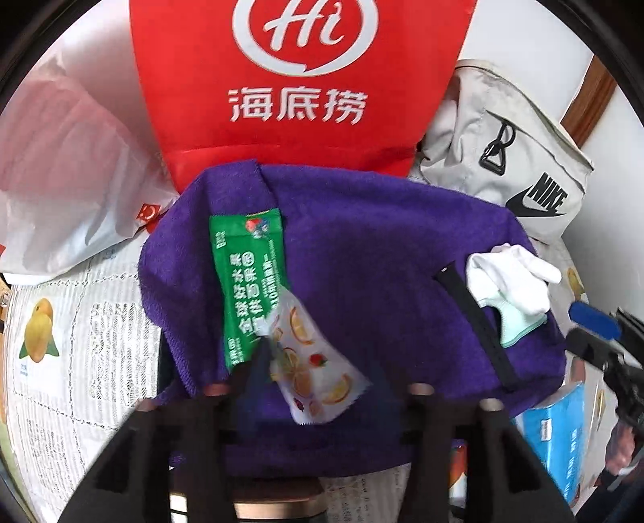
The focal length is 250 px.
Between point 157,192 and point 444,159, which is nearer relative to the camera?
point 157,192

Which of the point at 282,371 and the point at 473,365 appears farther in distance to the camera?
the point at 473,365

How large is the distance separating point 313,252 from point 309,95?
0.117m

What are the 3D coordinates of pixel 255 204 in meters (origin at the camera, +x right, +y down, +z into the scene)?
(-0.049, -0.059, 0.183)

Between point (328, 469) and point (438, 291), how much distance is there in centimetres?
15.9

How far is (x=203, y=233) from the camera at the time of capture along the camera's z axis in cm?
16.3

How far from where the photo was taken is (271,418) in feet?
0.421

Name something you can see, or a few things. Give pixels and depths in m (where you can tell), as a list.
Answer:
- blue box (560, 423)
- purple towel (382, 250): 0.200 m

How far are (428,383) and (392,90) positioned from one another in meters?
0.212

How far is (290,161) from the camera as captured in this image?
18.5cm

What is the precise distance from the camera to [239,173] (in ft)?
0.560

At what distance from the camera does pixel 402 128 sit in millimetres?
163

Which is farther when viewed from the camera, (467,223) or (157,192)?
(467,223)

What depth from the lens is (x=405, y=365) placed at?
15.9 centimetres

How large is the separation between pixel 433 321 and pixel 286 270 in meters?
0.120

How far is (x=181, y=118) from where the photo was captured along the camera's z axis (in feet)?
0.433

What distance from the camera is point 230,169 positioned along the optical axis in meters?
0.170

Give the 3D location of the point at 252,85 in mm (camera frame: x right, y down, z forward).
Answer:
(-43, -127, 121)
